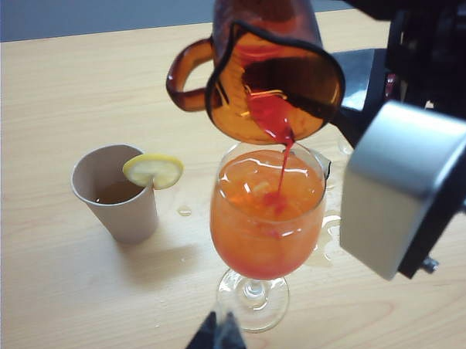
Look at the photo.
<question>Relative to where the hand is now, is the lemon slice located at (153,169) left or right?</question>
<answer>That's left.</answer>
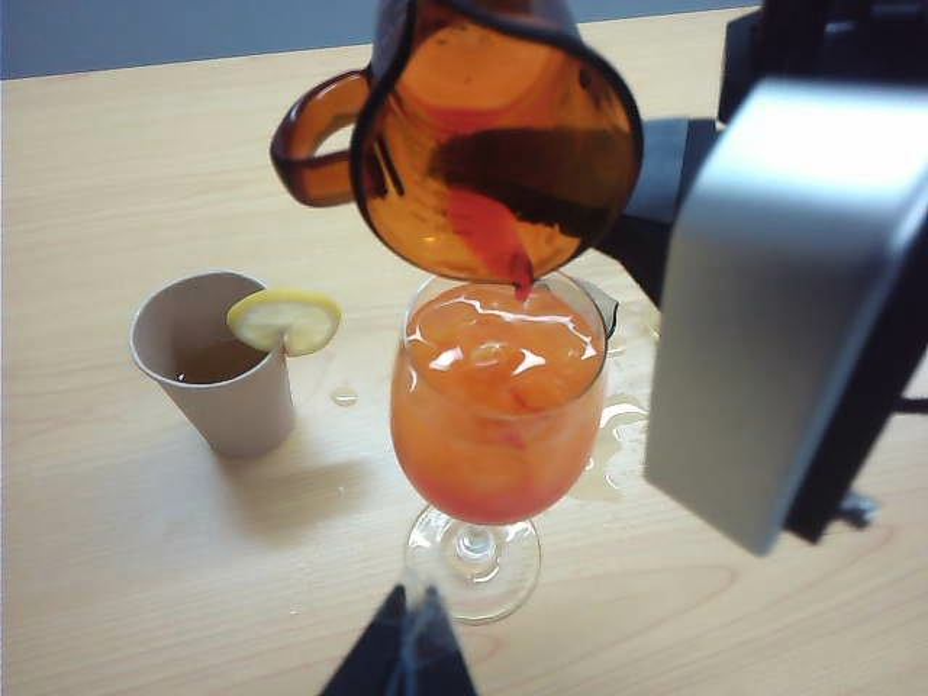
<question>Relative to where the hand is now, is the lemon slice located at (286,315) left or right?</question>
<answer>That's left.</answer>
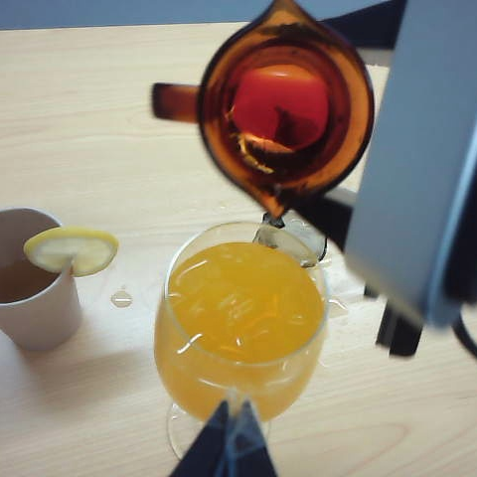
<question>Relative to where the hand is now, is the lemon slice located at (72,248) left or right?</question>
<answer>That's left.</answer>
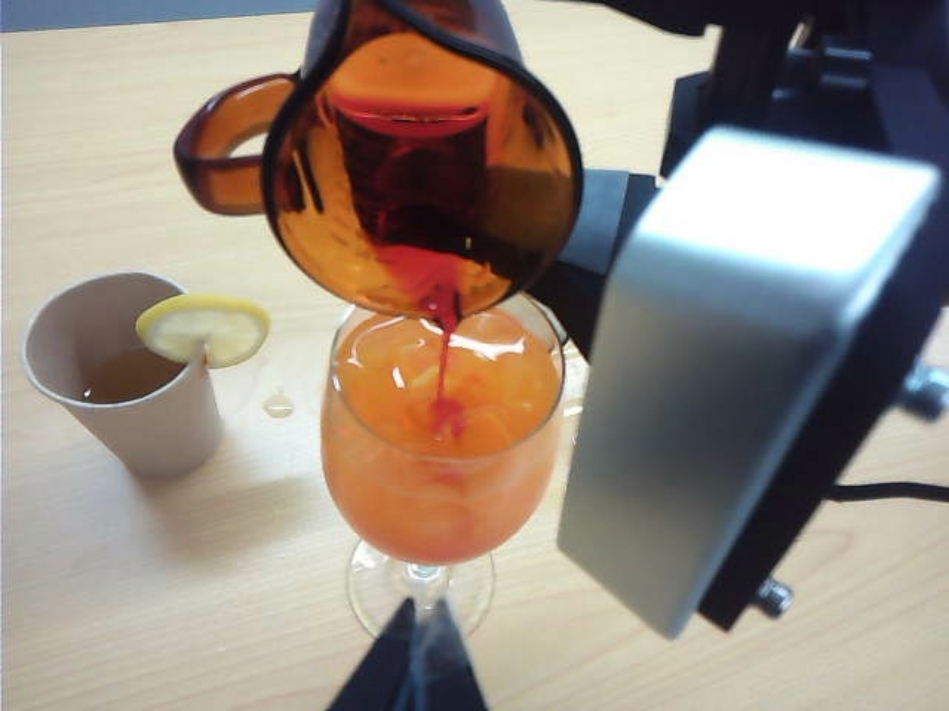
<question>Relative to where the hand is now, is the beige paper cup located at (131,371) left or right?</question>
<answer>That's left.</answer>
